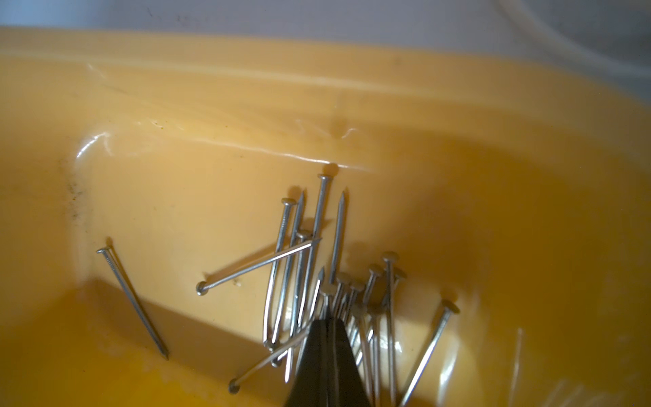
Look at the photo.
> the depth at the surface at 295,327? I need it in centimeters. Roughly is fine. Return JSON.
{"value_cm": 11}
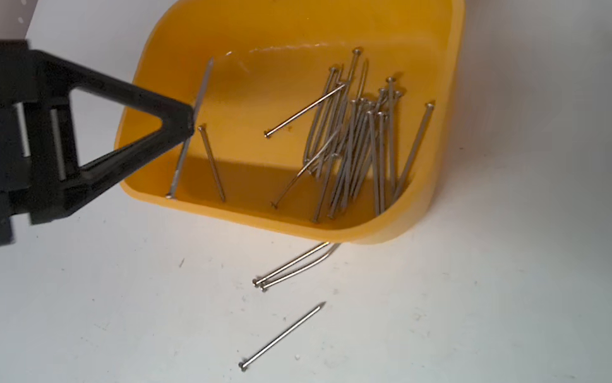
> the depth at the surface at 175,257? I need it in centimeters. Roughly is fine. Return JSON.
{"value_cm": 35}
